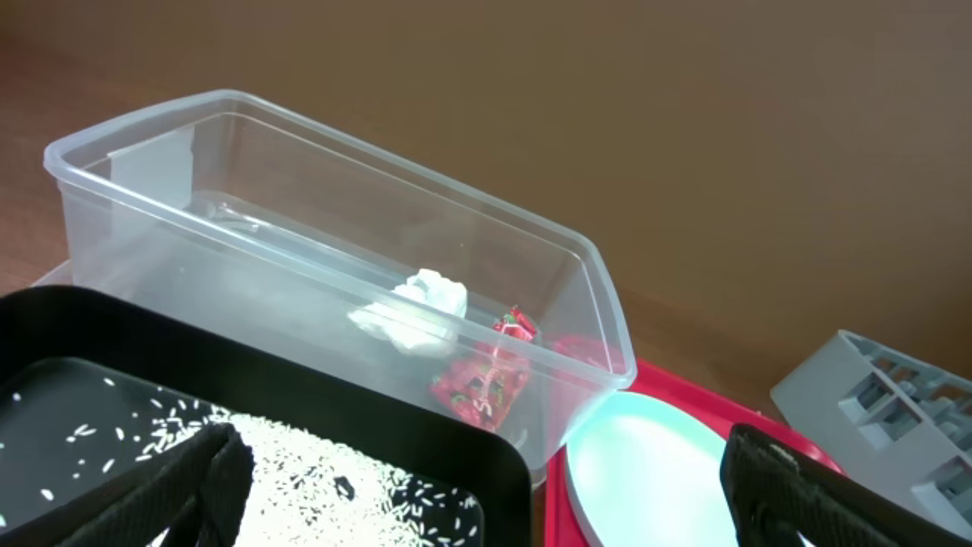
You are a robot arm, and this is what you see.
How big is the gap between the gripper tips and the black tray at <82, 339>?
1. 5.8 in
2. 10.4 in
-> 2. 10.4 in
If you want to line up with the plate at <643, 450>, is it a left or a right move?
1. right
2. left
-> 1. right
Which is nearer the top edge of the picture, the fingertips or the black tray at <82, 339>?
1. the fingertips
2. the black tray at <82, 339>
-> 2. the black tray at <82, 339>
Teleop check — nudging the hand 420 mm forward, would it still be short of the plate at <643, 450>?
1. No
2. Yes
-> 1. No
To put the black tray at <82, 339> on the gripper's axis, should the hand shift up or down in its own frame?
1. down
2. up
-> 1. down
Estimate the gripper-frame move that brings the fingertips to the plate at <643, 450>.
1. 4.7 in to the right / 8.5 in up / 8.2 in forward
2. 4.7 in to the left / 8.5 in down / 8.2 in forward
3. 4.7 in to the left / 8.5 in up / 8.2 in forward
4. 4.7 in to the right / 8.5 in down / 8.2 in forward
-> 4. 4.7 in to the right / 8.5 in down / 8.2 in forward
